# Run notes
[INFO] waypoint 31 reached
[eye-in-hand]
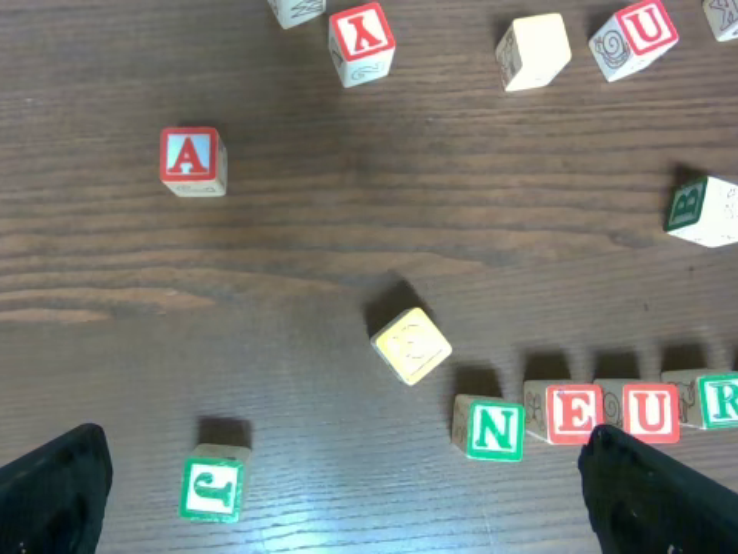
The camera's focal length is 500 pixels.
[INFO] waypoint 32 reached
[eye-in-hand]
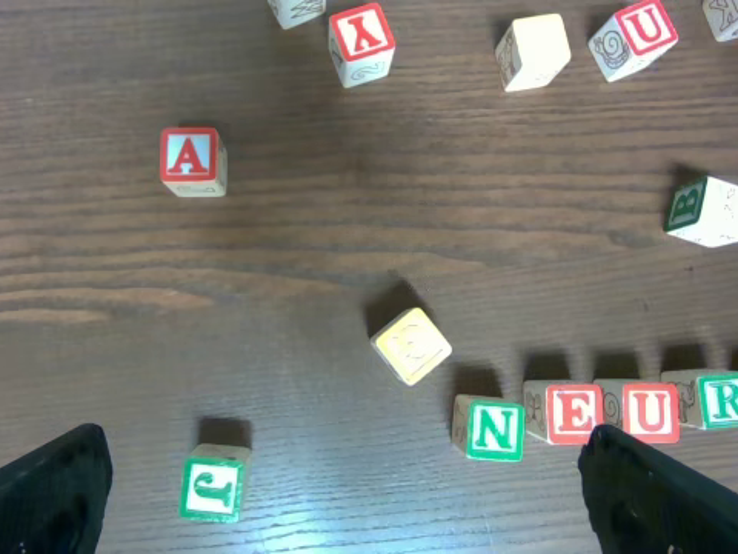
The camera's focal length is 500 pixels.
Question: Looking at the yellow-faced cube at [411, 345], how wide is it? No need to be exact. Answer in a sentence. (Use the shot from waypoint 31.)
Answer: Measured across, the yellow-faced cube at [411, 345] comes to 32 millimetres.

